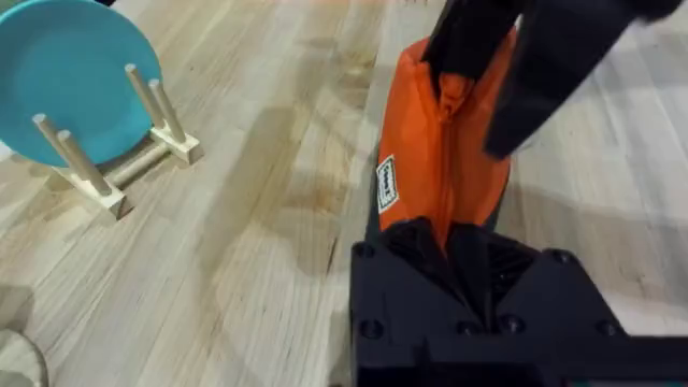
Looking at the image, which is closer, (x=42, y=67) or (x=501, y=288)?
(x=501, y=288)

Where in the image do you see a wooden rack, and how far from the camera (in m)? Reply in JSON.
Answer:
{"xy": [88, 166], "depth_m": 0.254}

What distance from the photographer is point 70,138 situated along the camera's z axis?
9.27 inches

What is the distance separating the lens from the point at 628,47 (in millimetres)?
434

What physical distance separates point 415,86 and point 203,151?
0.185 meters

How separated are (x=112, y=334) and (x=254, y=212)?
0.116 m

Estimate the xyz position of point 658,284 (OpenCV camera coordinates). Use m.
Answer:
(0.216, 0.059, 0.266)

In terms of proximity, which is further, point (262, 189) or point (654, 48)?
point (654, 48)

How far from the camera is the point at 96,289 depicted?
25.2 centimetres

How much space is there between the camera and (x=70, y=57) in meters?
0.253

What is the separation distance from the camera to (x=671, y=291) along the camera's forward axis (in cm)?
26.3

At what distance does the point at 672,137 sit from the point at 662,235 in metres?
0.120

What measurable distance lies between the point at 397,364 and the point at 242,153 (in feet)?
0.859

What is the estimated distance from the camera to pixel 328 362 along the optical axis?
0.230m

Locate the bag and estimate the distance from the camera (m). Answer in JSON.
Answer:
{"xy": [441, 152], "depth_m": 0.216}

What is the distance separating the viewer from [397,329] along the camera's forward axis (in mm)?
105

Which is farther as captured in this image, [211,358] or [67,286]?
[67,286]

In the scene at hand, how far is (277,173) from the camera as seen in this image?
0.313 metres

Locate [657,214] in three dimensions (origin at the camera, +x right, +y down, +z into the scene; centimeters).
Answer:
(24.4, 1.3, 30.1)
